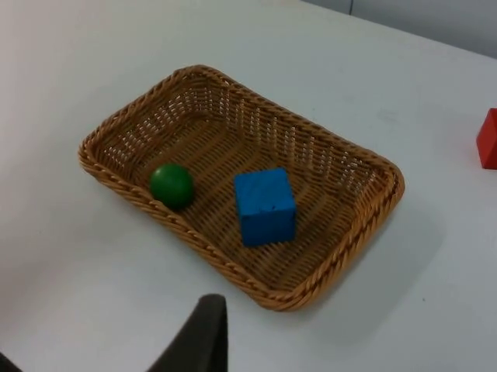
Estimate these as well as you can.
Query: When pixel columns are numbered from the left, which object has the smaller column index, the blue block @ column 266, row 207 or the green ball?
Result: the green ball
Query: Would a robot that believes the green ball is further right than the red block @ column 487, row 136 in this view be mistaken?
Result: yes
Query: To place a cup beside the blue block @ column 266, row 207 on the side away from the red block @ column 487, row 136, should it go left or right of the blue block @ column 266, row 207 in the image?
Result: left
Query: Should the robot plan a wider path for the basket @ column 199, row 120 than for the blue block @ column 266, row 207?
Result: yes
